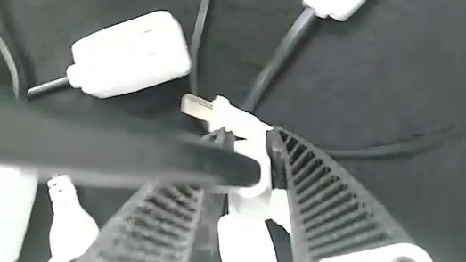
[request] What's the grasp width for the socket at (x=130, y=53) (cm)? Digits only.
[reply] 3.3
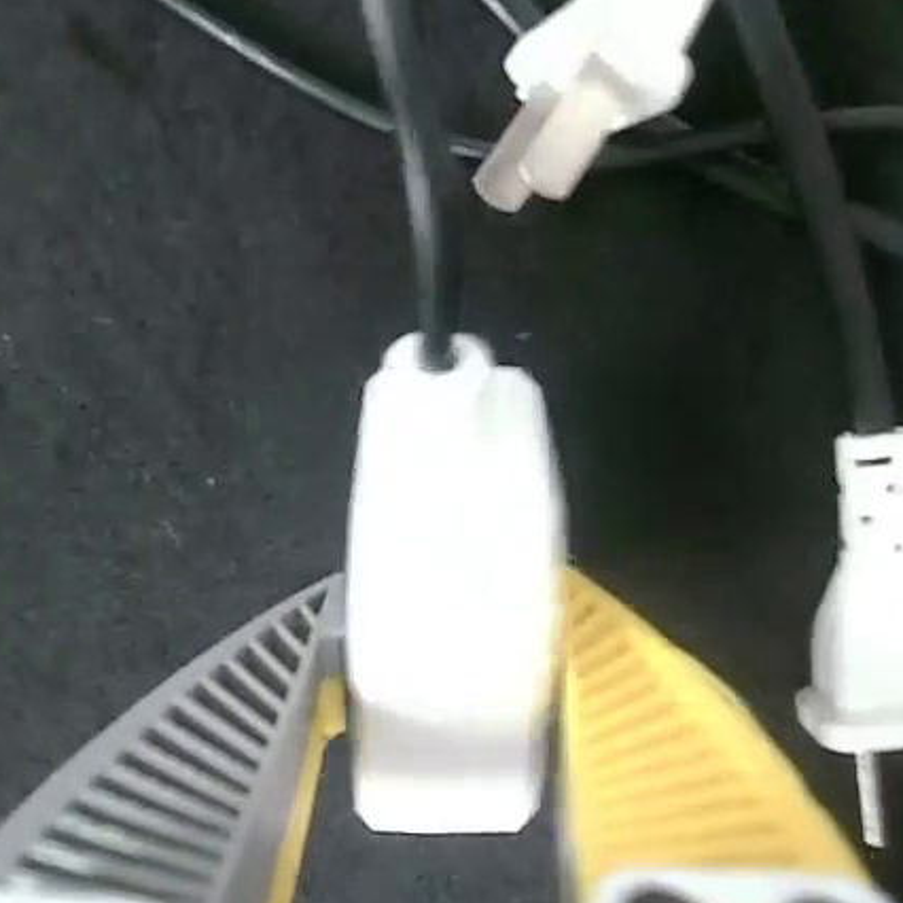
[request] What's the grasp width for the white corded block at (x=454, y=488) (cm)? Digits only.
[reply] 2.2
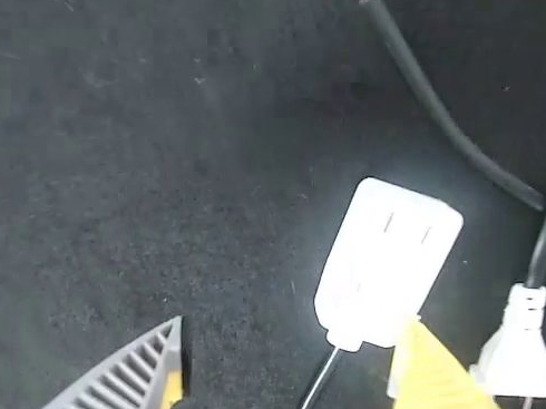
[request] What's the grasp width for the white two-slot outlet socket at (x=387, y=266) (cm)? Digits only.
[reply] 3.4
